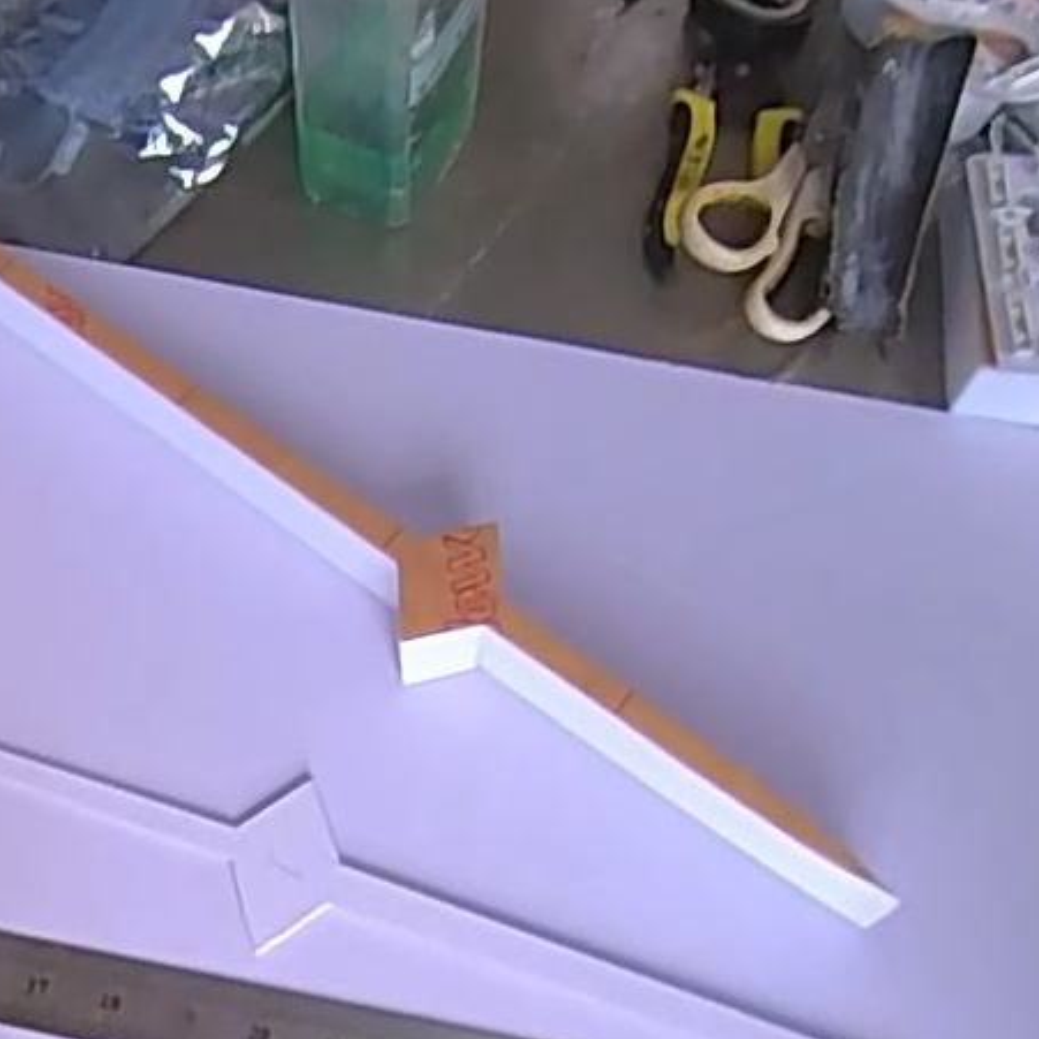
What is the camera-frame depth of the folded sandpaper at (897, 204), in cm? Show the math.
Edges: (921, 39), (842, 331)
Real size across the view ≈ 13.2 cm
Apparent size = sqrt((921 - 842)^2 + (331 - 39)^2) = 302 px
Focal length ≈ 1410 px
Distance = focal length * real size / apparent size = 1410 * 13.2 / 302 = 61.6 cm
